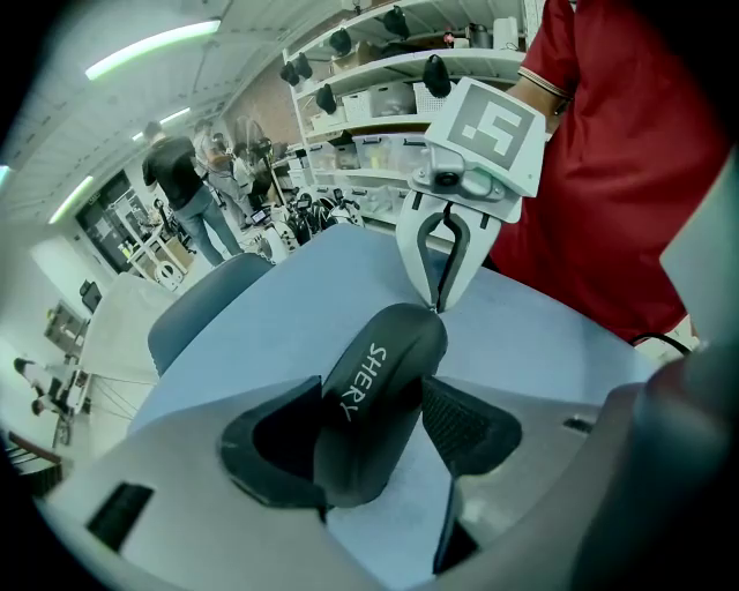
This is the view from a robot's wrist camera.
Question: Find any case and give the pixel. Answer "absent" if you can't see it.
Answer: (375, 405)

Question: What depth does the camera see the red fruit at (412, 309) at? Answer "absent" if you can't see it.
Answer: absent

